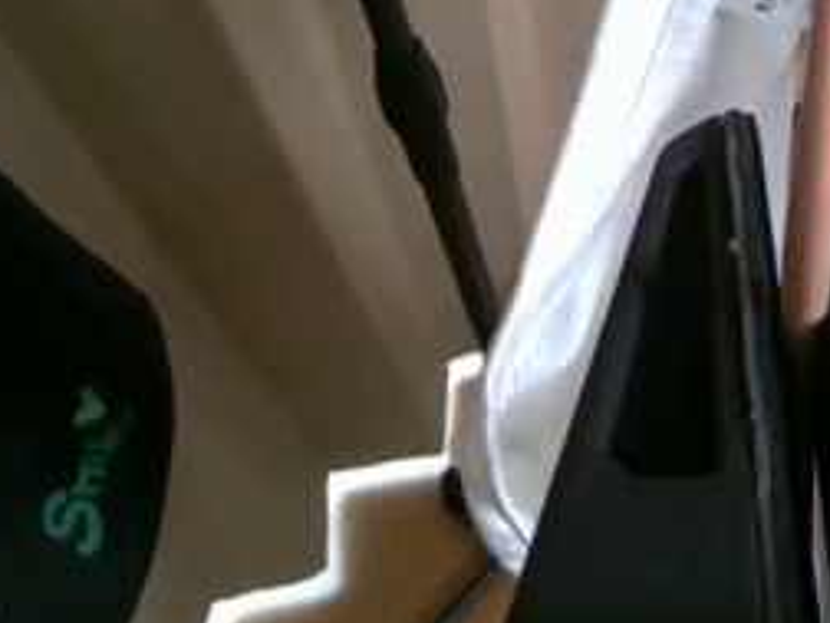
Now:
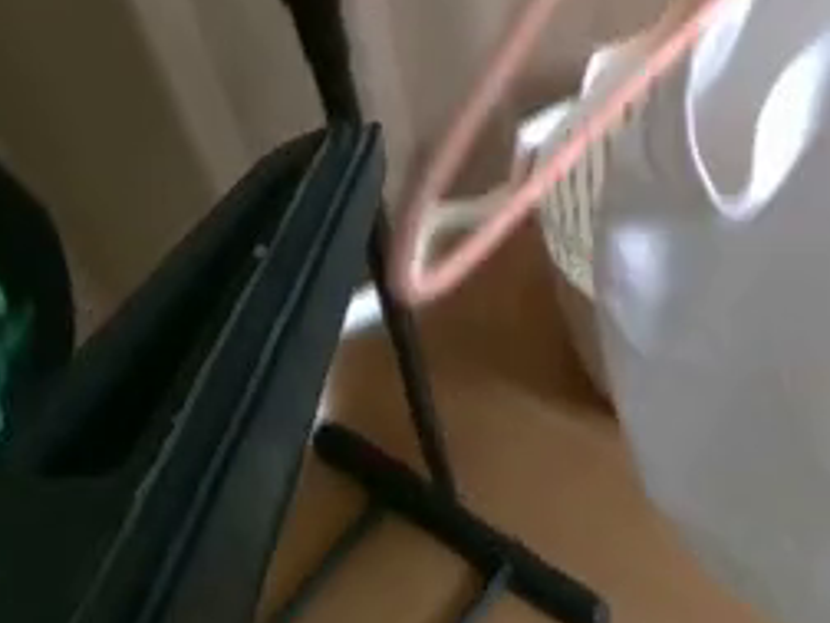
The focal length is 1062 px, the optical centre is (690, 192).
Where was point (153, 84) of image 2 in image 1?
[280, 161]
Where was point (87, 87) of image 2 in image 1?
[216, 168]
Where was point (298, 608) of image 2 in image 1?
out of view
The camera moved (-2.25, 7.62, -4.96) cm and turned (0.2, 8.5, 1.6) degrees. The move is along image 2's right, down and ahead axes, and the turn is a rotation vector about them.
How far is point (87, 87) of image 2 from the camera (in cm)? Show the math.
Same point in image 1: (216, 168)
Lens distortion: small
Without the rotation = (216, 168) rotated by (-0.2, -8.5, -1.6) degrees = (12, 187)
Shift in y = 187 - 87 = 100 px
Pixels from centre = 187 - 192 = -5 px
Depth = (focal length * move down - pixels from centre * move ahead) / shift = (1062 * 7.62 - (-5) * (-4.96)) / 100 = (8092.44 - 24.8) / 100 = 8067.64 / 100 = 80.7 cm
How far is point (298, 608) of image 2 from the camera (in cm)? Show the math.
Same point in image 1: out of view, so can't triangulate
Estimated depth: about 111.9 cm
